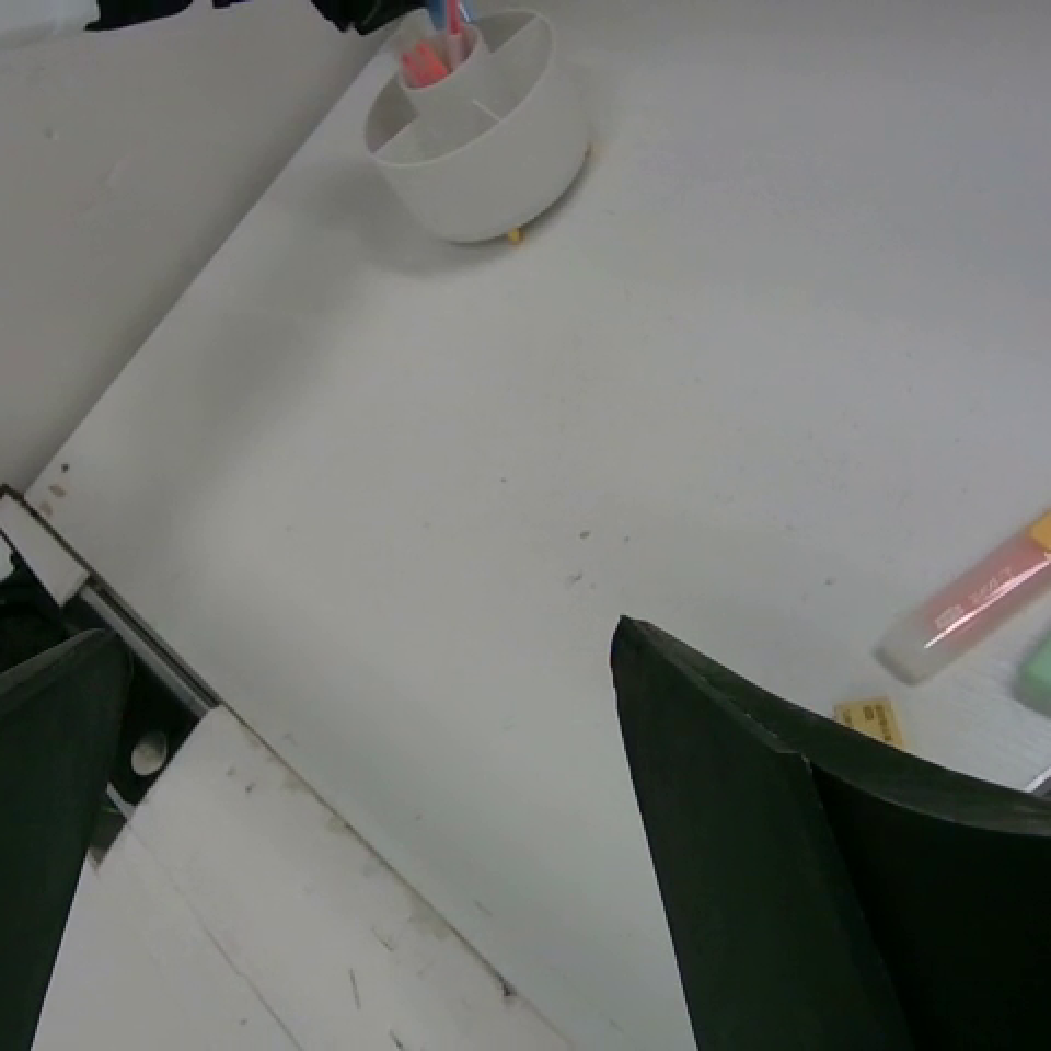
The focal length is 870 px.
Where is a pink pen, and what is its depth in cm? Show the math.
Location: (1038, 557)
Edges: (981, 562), (1016, 610)
Span in the image = sqrt((1016 - 981)^2 + (610 - 562)^2) = 59 px
True span ≈ 2.4 cm
Distance = focal length * true span / span in the image = 870 * 2.4 / 59 = 35.4 cm
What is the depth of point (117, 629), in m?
0.65
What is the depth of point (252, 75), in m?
0.83
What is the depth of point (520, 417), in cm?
54.8
